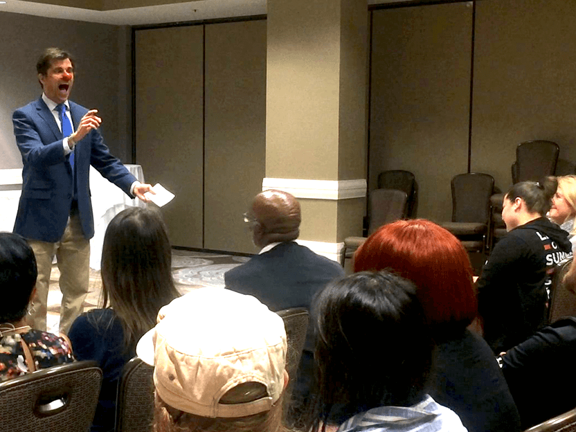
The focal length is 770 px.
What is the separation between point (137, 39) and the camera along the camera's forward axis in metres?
9.32

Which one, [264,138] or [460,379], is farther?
[264,138]

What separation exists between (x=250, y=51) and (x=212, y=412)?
25.3ft

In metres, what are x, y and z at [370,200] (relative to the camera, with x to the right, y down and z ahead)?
(0.77, -0.15, 7.25)

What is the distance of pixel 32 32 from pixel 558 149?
5.65m

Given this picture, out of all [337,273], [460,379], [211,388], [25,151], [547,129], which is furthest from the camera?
[547,129]

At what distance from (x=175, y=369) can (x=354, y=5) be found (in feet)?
19.7

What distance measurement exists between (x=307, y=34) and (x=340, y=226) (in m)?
1.70

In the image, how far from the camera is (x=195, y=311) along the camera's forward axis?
3.52 ft

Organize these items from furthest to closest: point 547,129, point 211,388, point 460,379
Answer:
point 547,129, point 460,379, point 211,388

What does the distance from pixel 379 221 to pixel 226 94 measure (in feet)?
8.59

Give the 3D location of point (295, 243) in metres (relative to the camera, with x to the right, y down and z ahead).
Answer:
(0.03, 0.10, 2.87)

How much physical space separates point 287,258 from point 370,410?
1.49 metres

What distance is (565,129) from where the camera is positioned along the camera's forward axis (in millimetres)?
6824

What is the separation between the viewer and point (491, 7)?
7055 millimetres

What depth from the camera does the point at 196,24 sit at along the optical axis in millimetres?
8813

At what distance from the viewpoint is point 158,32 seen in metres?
9.13

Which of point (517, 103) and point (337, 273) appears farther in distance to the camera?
point (517, 103)

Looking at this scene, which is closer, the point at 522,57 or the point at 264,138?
the point at 522,57

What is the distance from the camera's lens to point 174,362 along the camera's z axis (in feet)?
3.38

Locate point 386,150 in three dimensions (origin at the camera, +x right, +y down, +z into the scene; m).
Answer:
(1.00, -0.66, 7.77)

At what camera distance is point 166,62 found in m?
9.11

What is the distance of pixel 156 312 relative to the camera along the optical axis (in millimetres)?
2202
